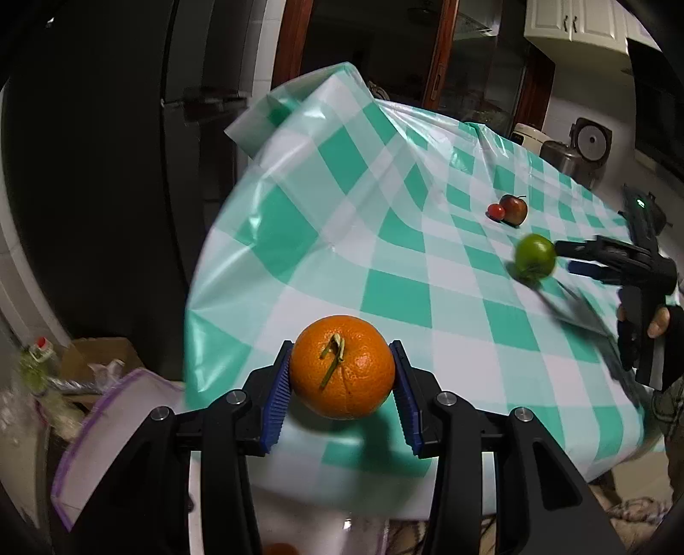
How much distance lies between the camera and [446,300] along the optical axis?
0.219 meters

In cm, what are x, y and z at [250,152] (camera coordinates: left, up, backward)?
(13.5, 19.0, -33.4)

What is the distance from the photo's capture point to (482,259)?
300 millimetres

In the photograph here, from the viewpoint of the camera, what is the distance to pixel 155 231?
1.320 ft

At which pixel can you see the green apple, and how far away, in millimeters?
(535,256), 250 millimeters

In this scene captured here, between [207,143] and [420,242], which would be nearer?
[420,242]

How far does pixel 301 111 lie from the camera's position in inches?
8.52

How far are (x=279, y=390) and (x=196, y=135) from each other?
16.63 inches

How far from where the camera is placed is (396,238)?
28.6 cm

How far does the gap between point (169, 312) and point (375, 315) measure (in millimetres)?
559

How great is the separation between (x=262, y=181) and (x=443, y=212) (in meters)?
0.317

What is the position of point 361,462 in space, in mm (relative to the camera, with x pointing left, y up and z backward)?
(-9, -89, -107)

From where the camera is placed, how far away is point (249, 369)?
13.2 centimetres

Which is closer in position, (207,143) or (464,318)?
(464,318)

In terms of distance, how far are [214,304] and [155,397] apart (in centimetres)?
23.1

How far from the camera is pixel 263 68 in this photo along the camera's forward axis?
0.760m

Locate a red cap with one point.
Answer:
(41, 342)

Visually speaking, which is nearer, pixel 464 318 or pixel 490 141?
pixel 464 318

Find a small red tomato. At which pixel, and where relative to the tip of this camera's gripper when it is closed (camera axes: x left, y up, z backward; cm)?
(496,210), offset (-29.6, 17.3, -30.2)

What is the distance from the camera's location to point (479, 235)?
369 mm

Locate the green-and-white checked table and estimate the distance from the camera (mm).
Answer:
(385, 265), 241 mm
